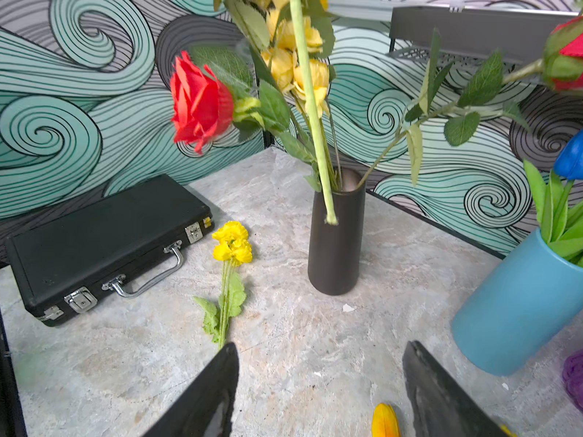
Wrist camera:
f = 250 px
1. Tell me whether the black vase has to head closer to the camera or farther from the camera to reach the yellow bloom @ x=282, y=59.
Closer.
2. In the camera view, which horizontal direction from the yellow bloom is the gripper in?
Right.
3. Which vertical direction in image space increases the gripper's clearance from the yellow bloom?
Down.
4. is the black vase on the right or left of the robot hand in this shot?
Right.
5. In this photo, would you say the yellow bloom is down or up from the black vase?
Up.
